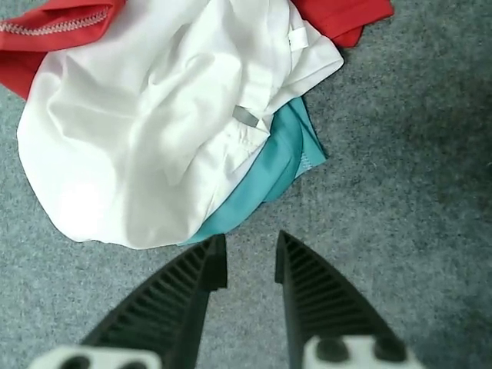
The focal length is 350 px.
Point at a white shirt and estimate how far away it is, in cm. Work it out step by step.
Pixel: (135, 146)
Endpoints: (90, 43), (243, 175)
Apparent size = √((243 - 90)² + (175 - 43)²) = 202 px
True size ≈ 12.5 cm
Distance = focal length × true size / apparent size = 350 × 12.5 / 202 = 21.7 cm
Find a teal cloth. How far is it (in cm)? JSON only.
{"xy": [293, 151], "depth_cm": 25.6}
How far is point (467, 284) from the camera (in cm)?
24.1
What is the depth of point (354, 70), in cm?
26.9
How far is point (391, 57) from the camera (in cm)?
26.2
